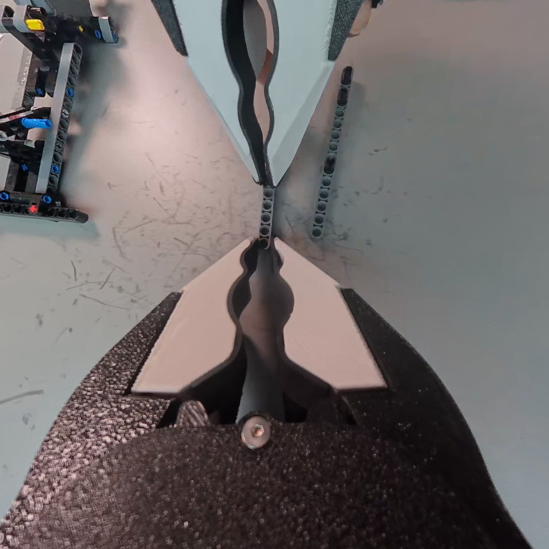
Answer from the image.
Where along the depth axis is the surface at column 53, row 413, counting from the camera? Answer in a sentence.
I'd say 14.6 cm.
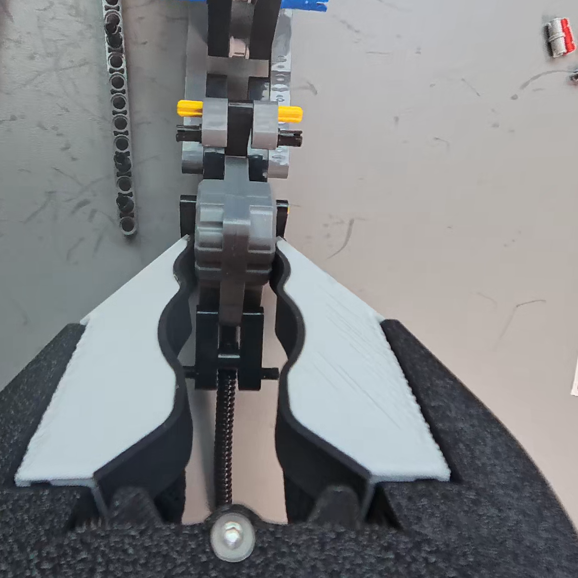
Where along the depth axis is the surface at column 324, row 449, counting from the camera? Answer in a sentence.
I'd say 6.9 cm.
